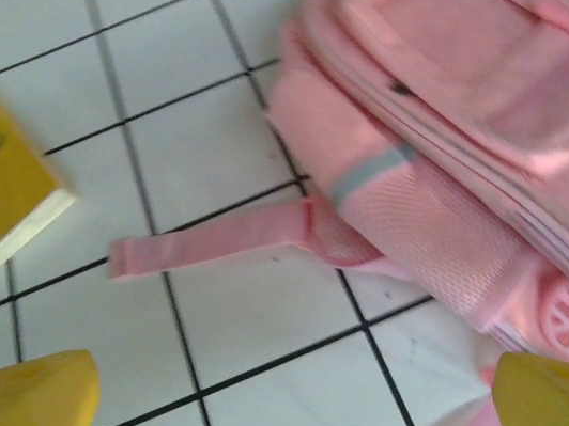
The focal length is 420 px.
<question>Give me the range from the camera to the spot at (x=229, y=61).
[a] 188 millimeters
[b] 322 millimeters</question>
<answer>b</answer>
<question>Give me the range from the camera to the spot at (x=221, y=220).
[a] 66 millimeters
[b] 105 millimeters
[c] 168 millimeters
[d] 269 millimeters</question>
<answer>d</answer>
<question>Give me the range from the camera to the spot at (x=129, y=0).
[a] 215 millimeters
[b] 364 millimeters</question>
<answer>b</answer>
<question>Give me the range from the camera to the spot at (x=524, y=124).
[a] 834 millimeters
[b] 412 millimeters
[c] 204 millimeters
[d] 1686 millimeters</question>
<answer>c</answer>
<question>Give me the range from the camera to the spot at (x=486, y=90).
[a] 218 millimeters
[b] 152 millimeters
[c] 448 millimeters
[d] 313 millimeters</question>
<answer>a</answer>
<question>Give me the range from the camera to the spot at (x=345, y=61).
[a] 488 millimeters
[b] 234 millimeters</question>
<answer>b</answer>
